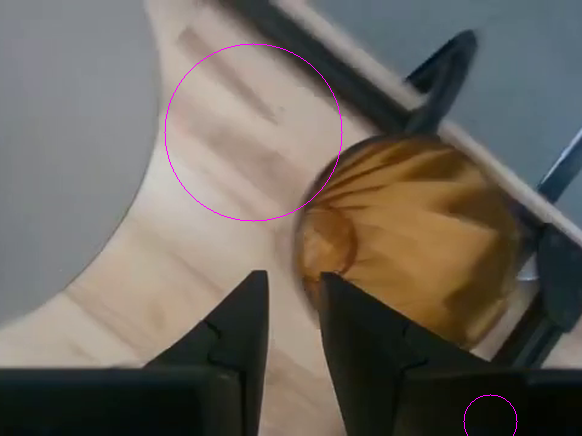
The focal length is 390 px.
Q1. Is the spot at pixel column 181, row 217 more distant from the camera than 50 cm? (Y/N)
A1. N

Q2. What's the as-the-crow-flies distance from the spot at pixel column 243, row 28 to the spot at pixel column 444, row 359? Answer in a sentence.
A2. The direct distance between the spot at pixel column 243, row 28 and the spot at pixel column 444, row 359 works out to 29.7 cm.

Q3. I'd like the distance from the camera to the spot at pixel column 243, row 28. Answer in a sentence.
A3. The z-distance from the camera to the spot at pixel column 243, row 28 is 30.1 cm.

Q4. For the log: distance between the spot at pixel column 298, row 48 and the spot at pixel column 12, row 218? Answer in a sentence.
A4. In the real scene, the spot at pixel column 298, row 48 and the spot at pixel column 12, row 218 are separated by 24.1 cm, point to point.

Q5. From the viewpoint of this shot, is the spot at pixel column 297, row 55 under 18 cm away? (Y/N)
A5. N

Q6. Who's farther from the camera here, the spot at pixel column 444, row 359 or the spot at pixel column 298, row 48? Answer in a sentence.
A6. Of the spot at pixel column 444, row 359 and the spot at pixel column 298, row 48, the more remote from the camera is the spot at pixel column 298, row 48.

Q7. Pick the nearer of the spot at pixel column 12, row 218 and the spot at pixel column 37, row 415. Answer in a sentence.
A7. Between the spot at pixel column 12, row 218 and the spot at pixel column 37, row 415, the one closer to the camera is the spot at pixel column 37, row 415.

